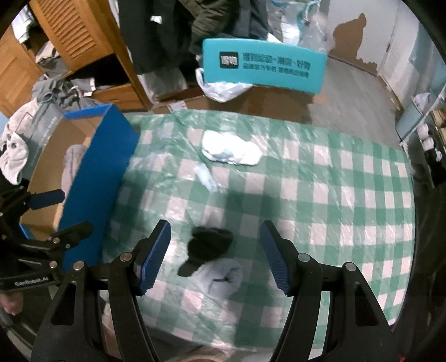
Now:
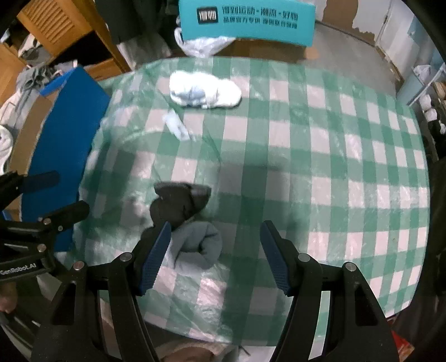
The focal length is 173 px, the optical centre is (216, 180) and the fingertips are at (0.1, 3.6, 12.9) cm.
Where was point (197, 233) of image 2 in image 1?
[225, 267]
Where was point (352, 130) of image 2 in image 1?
[348, 182]
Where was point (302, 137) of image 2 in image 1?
[307, 191]
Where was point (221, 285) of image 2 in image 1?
[239, 305]
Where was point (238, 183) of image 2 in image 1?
[255, 228]
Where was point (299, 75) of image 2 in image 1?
[309, 135]
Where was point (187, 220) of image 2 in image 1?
[216, 257]
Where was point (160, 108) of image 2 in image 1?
[191, 159]
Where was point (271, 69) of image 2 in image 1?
[286, 130]
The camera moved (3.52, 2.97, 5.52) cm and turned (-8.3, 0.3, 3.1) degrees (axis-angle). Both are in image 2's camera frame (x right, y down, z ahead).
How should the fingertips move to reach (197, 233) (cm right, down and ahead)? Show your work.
In image 1: (225, 267)
Lens distortion: too large to triangulate
Depth by eye ≈ 16.2 cm
Right of the camera ≈ -1.8 cm
Down from the camera ≈ 5.2 cm
From the fingertips = (right, down, depth) - fingertips = (-1.8, 5.2, 16.2) - (0.1, 3.6, 12.9) = (-1.9, 1.6, 3.3) cm
Is that point where the fingertips would close? no
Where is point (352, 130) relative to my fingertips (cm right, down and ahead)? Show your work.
In image 1: (348, 182)
Lens distortion: too large to triangulate
Depth by eye ≈ 18.8 cm
Right of the camera ≈ 20.2 cm
Down from the camera ≈ -7.4 cm
From the fingertips = (right, down, depth) - fingertips = (20.2, -7.4, 18.8) - (0.1, 3.6, 12.9) = (20.1, -11.0, 5.9) cm
Is that point where the fingertips would close? no
